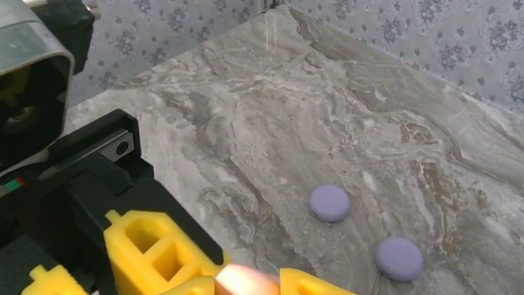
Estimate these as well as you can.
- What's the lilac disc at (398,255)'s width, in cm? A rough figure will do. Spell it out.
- five centimetres
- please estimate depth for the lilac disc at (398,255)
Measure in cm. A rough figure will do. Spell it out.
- forty-two centimetres
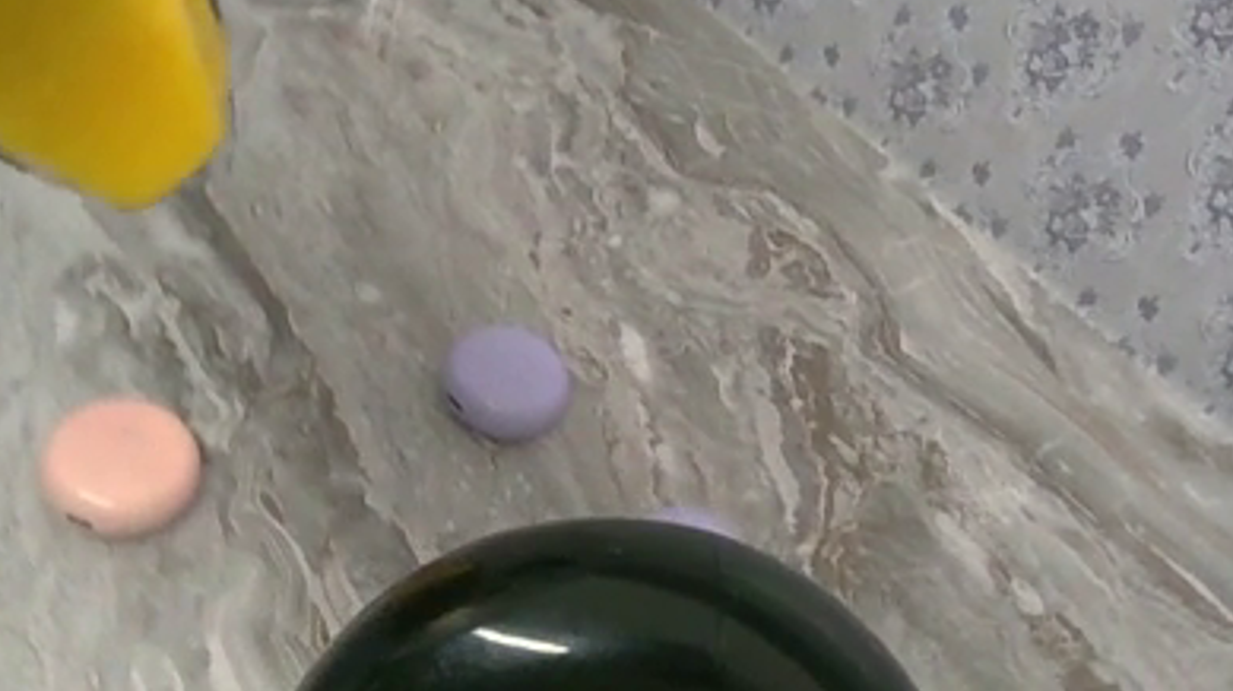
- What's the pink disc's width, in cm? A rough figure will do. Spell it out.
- five centimetres
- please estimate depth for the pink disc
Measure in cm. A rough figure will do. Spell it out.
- thirty-nine centimetres
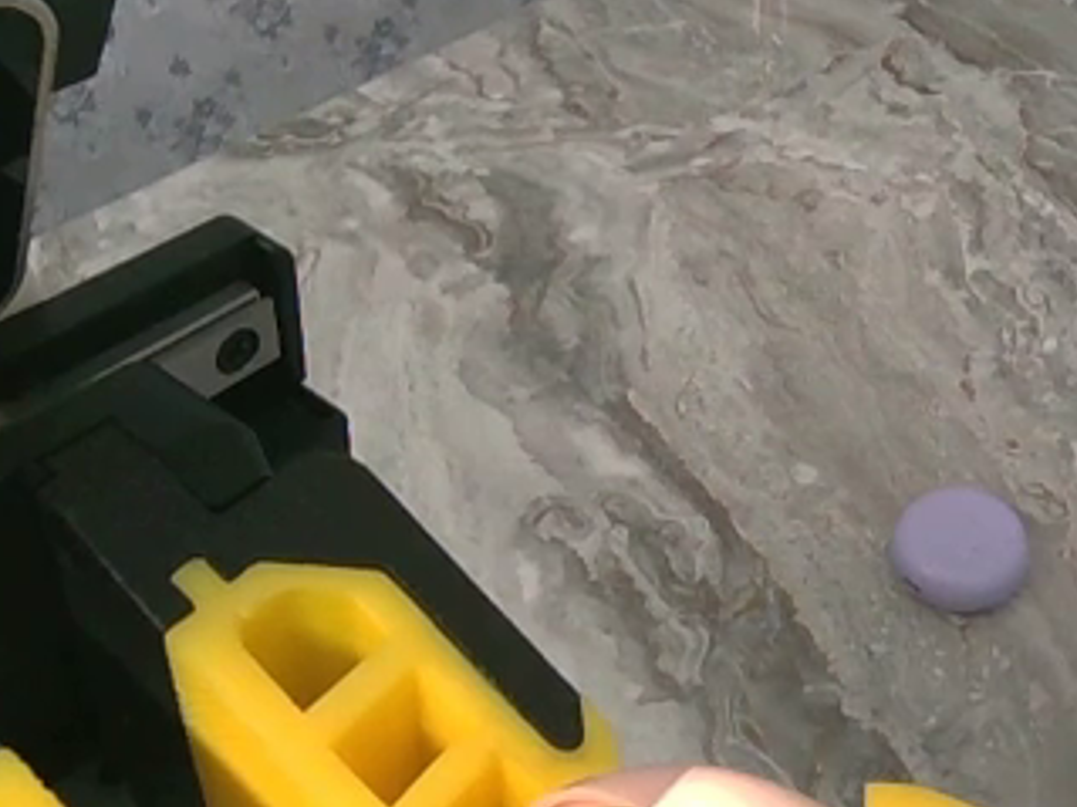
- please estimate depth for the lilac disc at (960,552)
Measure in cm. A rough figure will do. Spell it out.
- forty-eight centimetres
